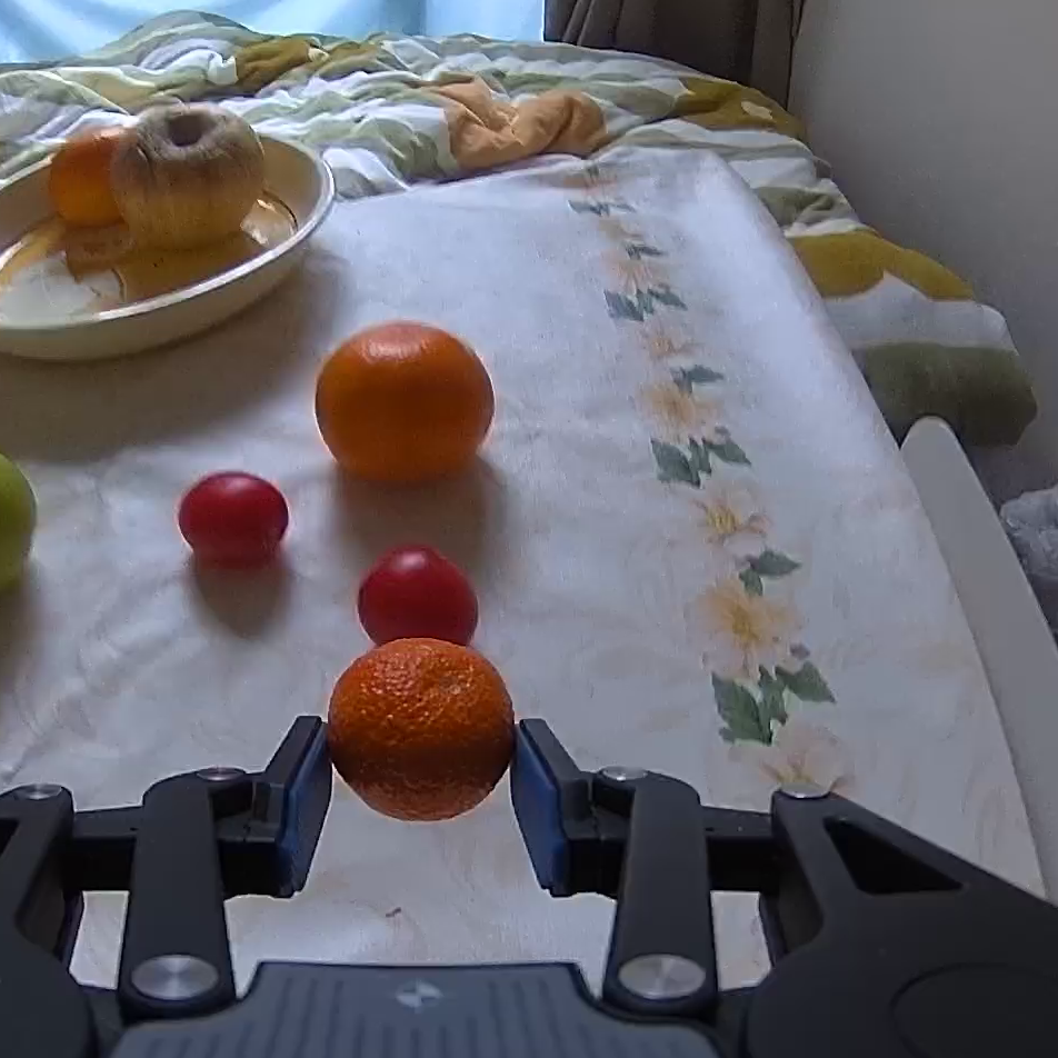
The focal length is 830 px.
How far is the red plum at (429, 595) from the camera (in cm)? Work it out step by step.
Physical span ≈ 3.1 cm
Endpoints: (357, 595), (476, 596)
Apparent span = √((476 - 357)² + (596 - 595)²) = 119 px
Distance = focal length × physical span / apparent span = 830 × 3.1 / 119 = 21.6 cm
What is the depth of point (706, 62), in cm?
123.9
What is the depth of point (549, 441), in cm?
28.4
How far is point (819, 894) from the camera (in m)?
0.065
